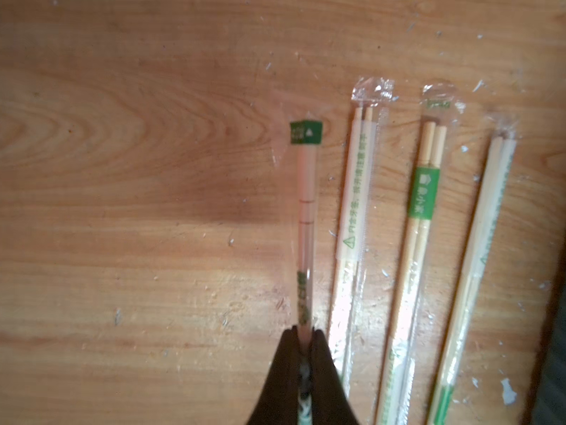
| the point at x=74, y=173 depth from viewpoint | 143mm |
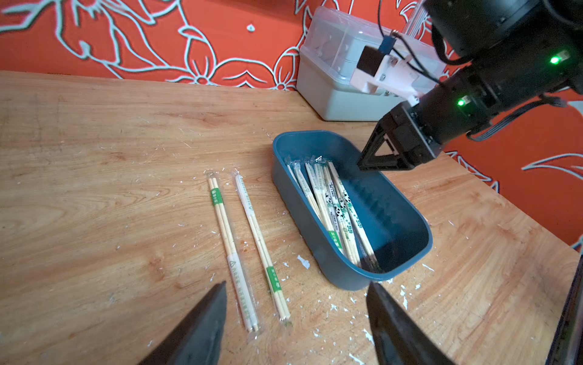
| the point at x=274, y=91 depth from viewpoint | 600mm |
